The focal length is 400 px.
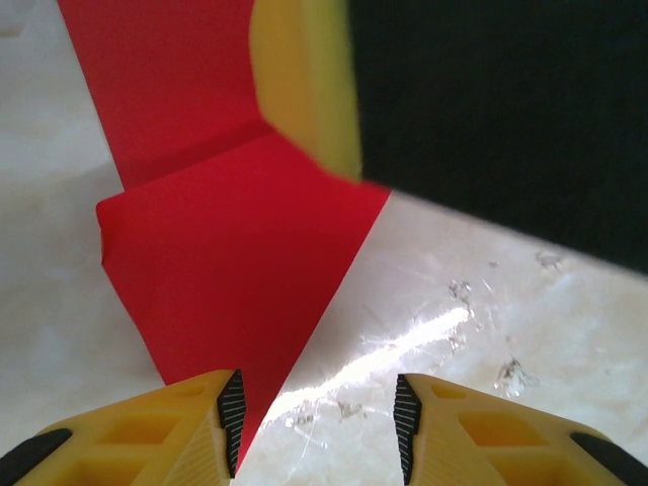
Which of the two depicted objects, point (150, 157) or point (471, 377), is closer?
point (150, 157)

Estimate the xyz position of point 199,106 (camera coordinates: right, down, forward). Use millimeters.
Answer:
(-36, -42, 120)

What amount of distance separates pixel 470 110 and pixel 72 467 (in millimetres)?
69

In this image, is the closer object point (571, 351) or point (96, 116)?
point (96, 116)

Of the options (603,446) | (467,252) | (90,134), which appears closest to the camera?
(603,446)

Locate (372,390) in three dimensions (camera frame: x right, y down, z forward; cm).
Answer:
(1.9, 5.0, 13.7)

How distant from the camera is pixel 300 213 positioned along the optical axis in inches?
5.04

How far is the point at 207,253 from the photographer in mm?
123

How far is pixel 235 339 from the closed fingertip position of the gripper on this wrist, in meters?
0.042

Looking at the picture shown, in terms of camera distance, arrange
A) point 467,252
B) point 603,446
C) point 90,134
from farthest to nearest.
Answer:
1. point 467,252
2. point 90,134
3. point 603,446

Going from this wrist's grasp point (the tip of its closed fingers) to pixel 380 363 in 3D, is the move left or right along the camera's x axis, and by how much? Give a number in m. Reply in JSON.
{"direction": "right", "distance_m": 0.021}

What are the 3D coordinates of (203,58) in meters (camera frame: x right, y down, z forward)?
(-0.035, -0.057, 0.119)

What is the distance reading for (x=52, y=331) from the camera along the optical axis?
116 millimetres

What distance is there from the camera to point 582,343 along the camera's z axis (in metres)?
0.153

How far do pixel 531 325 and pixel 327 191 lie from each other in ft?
0.301

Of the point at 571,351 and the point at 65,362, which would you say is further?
the point at 571,351

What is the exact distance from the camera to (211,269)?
12.4cm

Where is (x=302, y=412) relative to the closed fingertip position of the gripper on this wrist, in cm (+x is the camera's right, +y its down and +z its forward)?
(-0.6, 2.1, 3.9)

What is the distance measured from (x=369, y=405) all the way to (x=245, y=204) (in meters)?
0.080

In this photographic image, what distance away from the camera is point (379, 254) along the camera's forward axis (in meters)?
0.134

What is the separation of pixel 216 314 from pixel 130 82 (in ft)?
0.242

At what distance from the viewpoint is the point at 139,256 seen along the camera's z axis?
11.9 cm

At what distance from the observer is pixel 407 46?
3.6 cm

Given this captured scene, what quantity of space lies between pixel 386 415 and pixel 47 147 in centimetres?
13.6

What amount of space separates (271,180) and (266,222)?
13 millimetres

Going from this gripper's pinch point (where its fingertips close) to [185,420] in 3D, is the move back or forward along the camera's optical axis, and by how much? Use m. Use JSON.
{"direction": "back", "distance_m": 0.026}

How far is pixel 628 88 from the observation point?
2.9 centimetres
